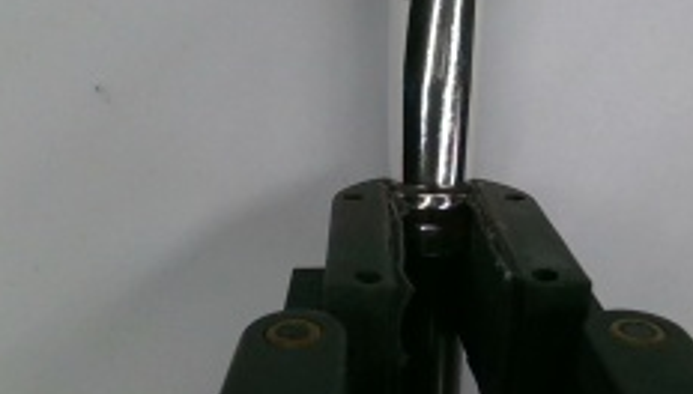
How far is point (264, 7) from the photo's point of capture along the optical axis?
0.382 ft

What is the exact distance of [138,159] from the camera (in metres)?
0.12

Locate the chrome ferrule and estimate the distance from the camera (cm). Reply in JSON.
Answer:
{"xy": [434, 73], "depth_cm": 8.8}

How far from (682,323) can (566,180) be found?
36 millimetres

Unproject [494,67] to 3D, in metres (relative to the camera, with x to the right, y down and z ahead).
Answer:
(0.027, -0.023, 0.118)

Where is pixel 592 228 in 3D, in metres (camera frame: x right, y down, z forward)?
(0.046, 0.006, 0.118)

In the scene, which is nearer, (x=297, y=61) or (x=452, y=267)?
(x=452, y=267)

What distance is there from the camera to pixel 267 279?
0.381ft

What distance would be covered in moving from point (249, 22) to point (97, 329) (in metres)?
0.06

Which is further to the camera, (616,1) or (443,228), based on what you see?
(616,1)

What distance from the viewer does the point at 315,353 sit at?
67 millimetres

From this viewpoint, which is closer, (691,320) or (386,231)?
(386,231)

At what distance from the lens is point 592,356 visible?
6.8 cm

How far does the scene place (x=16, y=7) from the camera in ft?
0.38

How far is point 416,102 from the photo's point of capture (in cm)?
8.9

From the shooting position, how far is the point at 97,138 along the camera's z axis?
0.12 metres

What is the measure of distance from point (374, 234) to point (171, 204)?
1.83 inches

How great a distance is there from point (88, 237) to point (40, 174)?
0.044 feet
